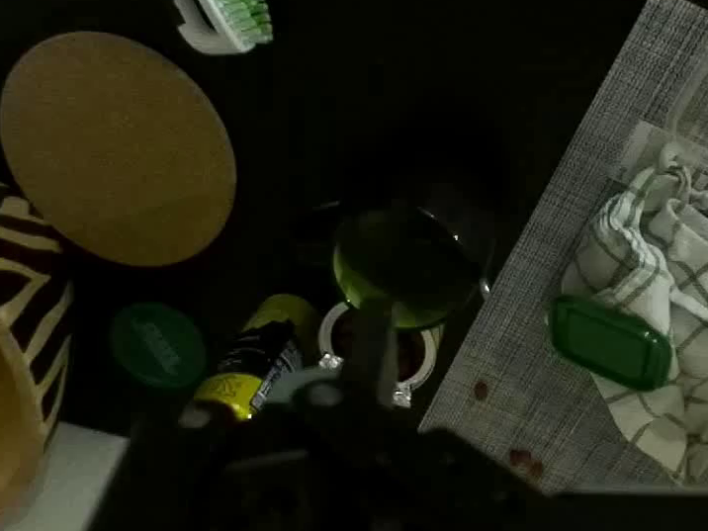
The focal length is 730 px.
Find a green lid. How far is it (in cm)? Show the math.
Pixel: (607, 341)
Edges: (549, 316), (668, 367)
Size in the image = √((668 - 549)² + (367 - 316)²) = 129 px
True size ≈ 8.7 cm
Distance = focal length · true size / size in the image = 730 · 8.7 / 129 = 49.2 cm
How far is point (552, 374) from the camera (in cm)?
57.8
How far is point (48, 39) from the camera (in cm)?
50.7
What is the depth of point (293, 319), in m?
0.551
